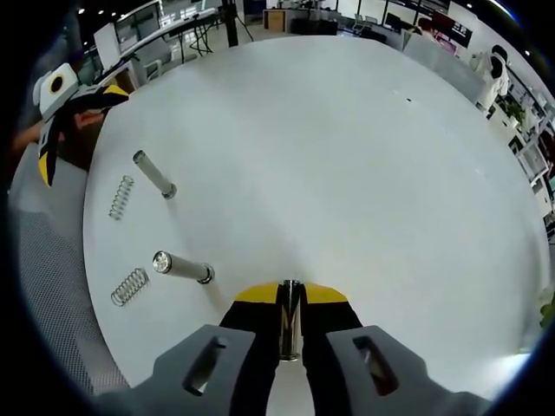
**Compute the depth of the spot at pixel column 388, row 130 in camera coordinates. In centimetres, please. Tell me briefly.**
From the lens, the spot at pixel column 388, row 130 is about 20.1 centimetres away.

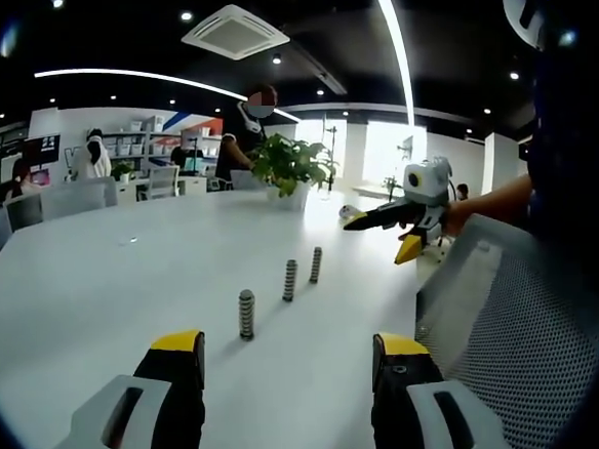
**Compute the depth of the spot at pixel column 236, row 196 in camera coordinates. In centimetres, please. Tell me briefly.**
From the lens, the spot at pixel column 236, row 196 is about 123.2 centimetres away.

